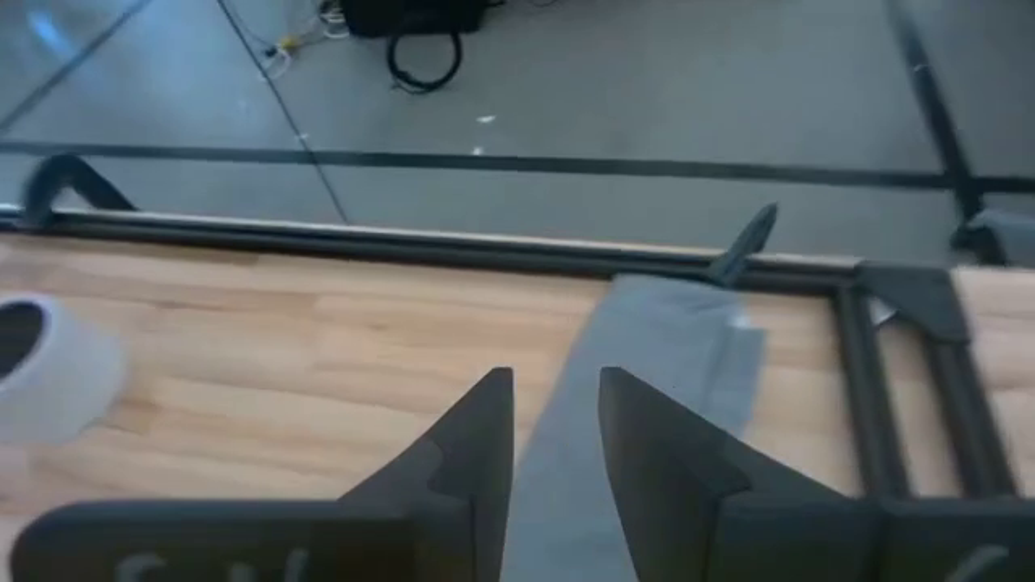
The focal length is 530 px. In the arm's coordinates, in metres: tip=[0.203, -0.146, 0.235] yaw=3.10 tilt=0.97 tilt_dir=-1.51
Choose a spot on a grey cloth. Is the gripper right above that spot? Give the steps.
Grey cloth: pixel (663, 330)
Where the gripper would land: (591, 560)
Offset right in the image ≈ 0.064 m
Offset up in the image ≈ 0.154 m
Image right, in the arm's axes = (cos(yaw), sin(yaw)) = (cos(3.10), sin(3.10)) = (-0.999, 0.042)
Image up, in the arm's axes = (-sin(yaw), cos(yaw)) = (-0.042, -0.999)
Move = offset right × image right + offset up × image up = 0.064 × (-0.999, 0.042) + 0.154 × (-0.042, -0.999) = (-0.070, -0.151) m
Target = tip + move = (0.203, -0.146) + (-0.070, -0.151) = (0.133, -0.297) m
Length of the move = √((-0.070)² + (-0.151)²) = 0.166 m
Lined up (within 0.02 m)? 0.166 ≥ 0.02, so no
